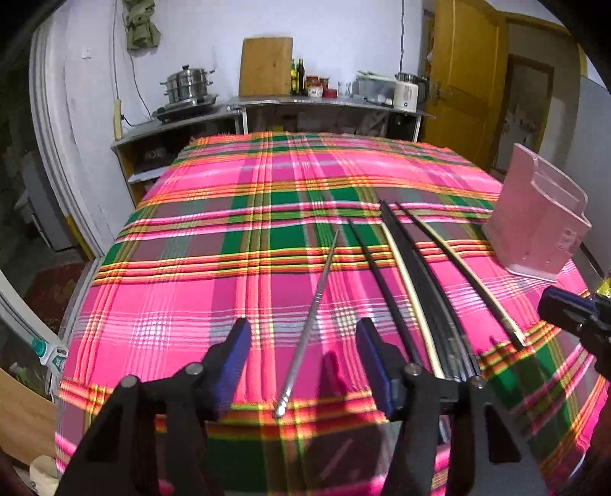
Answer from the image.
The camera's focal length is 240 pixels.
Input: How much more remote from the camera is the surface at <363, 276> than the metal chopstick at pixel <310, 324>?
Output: 34 mm
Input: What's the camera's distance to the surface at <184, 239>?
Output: 228 mm
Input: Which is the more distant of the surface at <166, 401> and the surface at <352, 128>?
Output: the surface at <352, 128>
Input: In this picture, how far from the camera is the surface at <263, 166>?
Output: 355 mm
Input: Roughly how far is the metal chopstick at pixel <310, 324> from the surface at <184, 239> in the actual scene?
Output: 161 mm
